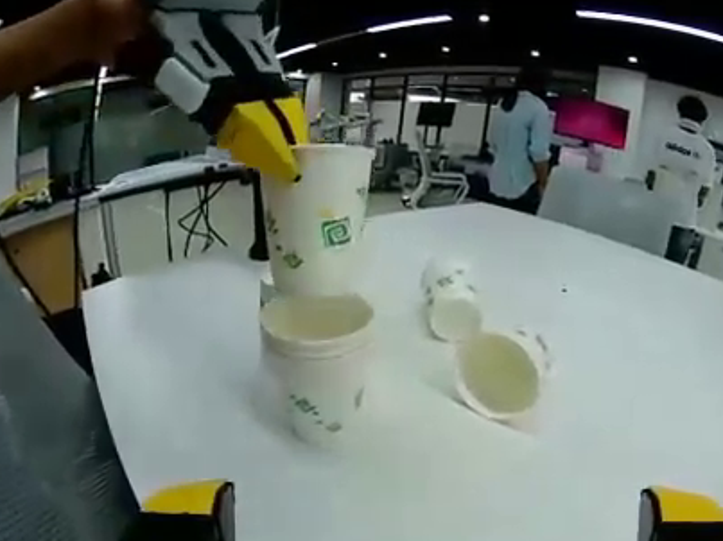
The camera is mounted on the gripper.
### Please estimate how far the surface at column 671, row 203 lies from the surface at column 444, row 97. Tell me briefly.
About 15.9 feet, straight-line.

### Between the surface at column 323, row 495 and the surface at column 442, row 49, which is at greater depth? Answer in a sentence.
The surface at column 442, row 49 is farther.

### Tell me: the surface at column 580, row 126 or the surface at column 671, row 203, which is nearer the camera? Answer in a sentence.
I'd say the surface at column 671, row 203.

### Work out which of the surface at column 214, row 446 and the surface at column 142, row 131 is closer to the camera. Answer in a sentence.
The surface at column 214, row 446 is closer to the camera.

